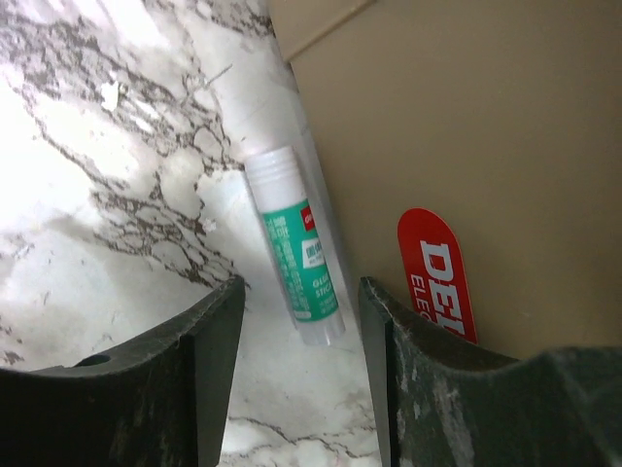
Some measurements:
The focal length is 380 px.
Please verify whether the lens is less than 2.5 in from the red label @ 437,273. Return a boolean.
false
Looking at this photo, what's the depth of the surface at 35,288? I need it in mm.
roughly 122 mm
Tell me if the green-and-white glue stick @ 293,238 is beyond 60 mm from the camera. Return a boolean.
true
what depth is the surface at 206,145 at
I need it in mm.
roughly 144 mm
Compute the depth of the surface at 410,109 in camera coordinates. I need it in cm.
roughly 10.2 cm
